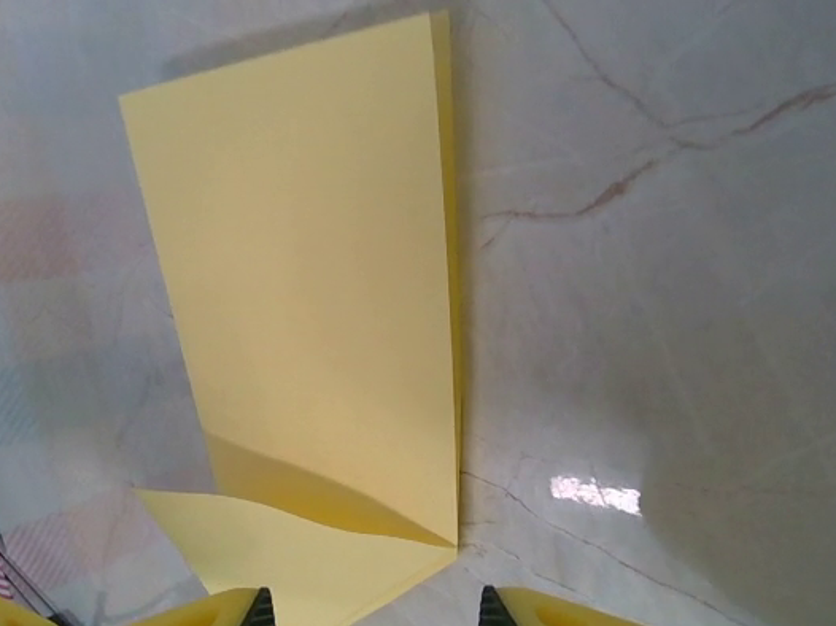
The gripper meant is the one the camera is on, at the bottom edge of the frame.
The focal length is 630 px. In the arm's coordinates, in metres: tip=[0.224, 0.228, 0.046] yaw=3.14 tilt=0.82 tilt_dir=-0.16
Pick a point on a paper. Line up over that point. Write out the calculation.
Paper: at (294, 167)
Where the gripper would land: (521, 520)
Offset right in the picture ~ -0.057 m
Offset up in the picture ~ 0.063 m
Picture right, in the arm's axes = (cos(yaw), sin(yaw)) = (cos(3.14), sin(3.14)) = (-1.000, 0.002)
Picture up, in the arm's axes = (-sin(yaw), cos(yaw)) = (-0.002, -1.000)
Move = offset right * picture right + offset up * picture up = -0.057 * (-1.000, 0.002) + 0.063 * (-0.002, -1.000) = (0.057, -0.063) m
Goal = tip + move = (0.224, 0.228) + (0.057, -0.063) = (0.281, 0.165) m
Length of the move = sqrt(0.057**2 + (-0.063)**2) = 0.085 m
Lined up before moving (within 0.02 m)? 0.085 >= 0.02, so no
